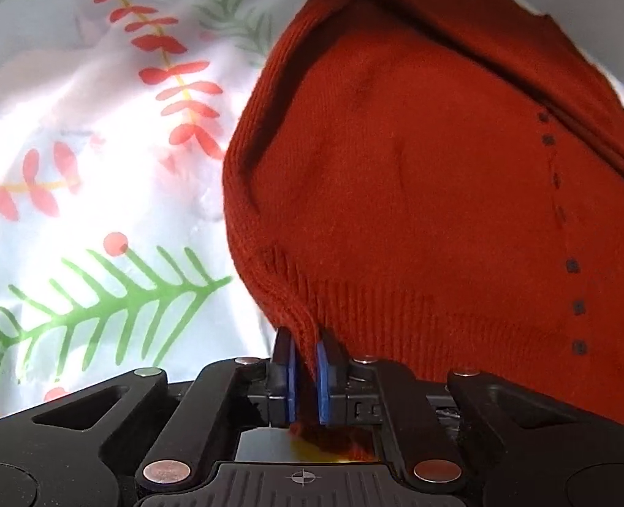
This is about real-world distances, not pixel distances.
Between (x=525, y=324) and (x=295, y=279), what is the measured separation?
0.138 metres

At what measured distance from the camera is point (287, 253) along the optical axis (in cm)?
17.1

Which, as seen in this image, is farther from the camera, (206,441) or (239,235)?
(239,235)

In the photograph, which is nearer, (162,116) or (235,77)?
(162,116)

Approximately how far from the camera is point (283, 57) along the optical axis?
0.204 m

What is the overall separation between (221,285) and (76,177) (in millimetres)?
70

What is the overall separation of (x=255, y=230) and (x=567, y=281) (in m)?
0.209

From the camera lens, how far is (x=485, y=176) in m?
0.252

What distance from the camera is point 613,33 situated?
0.504 m

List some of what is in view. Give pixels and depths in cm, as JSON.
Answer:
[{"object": "rust-red knit cardigan", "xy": [423, 191], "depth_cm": 22.1}]

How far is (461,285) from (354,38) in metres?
0.154

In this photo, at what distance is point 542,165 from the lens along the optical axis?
0.951 feet

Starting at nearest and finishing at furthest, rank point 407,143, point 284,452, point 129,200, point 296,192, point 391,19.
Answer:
point 284,452 → point 129,200 → point 296,192 → point 407,143 → point 391,19

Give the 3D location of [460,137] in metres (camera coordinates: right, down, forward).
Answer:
(0.089, -0.069, 0.254)

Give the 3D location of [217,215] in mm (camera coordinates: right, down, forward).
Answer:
(-37, -15, 174)

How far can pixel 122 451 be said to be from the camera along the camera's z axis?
0.068 meters

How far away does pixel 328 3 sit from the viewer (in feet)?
0.789

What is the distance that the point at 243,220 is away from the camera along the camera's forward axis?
0.543 ft
